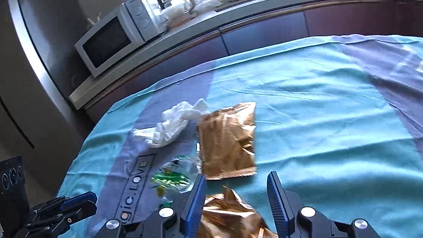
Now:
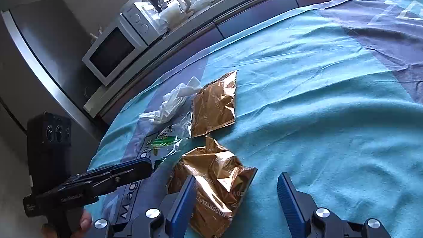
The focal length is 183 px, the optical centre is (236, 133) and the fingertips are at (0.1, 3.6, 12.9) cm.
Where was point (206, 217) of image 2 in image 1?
out of view
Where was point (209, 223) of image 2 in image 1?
out of view
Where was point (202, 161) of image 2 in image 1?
[223, 219]
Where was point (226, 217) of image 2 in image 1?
out of view
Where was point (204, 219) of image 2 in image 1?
out of view
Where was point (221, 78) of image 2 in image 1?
[235, 108]
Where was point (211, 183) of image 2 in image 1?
out of view
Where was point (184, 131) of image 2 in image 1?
[191, 166]
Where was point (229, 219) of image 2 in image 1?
out of view
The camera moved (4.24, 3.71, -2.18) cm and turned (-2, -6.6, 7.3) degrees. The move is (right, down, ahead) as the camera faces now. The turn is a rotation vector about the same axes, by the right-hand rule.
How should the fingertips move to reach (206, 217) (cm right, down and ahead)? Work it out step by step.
Same point in image 1: out of view, so can't triangulate
Estimated depth ≈ 12.0 cm
Right of the camera ≈ -2.2 cm
Down from the camera ≈ 6.0 cm
Offset = (right, down, depth) - fingertips = (-2.2, 6.0, 12.0) - (0.1, 3.6, 12.9) = (-2.3, 2.4, -0.9) cm
Between the fingers? no
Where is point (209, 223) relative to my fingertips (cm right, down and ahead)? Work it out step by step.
Same point in image 1: out of view, so can't triangulate
Estimated depth ≈ 11.7 cm
Right of the camera ≈ -1.9 cm
Down from the camera ≈ 6.4 cm
Offset = (right, down, depth) - fingertips = (-1.9, 6.4, 11.7) - (0.1, 3.6, 12.9) = (-2.0, 2.8, -1.2) cm
Between the fingers? no
